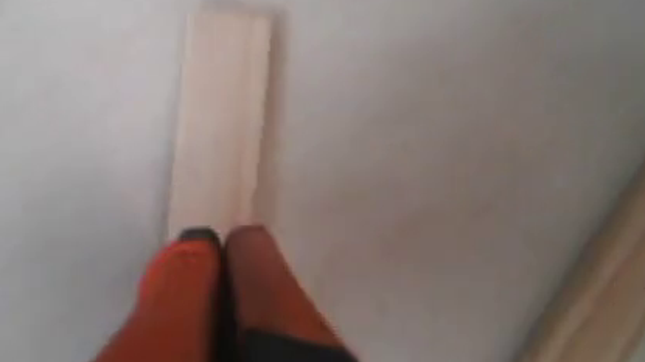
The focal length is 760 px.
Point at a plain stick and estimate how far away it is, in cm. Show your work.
Position in the image: (224, 106)
Opposite edges: (177, 118), (268, 127)
Apparent size = √((268 − 177)² + (127 − 118)²) = 91 px
True size ≈ 2.0 cm
Depth = focal length × true size / apparent size = 760 × 2.0 / 91 = 16.7 cm
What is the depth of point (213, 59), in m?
0.16
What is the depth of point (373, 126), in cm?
16.8
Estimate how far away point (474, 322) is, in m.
0.17
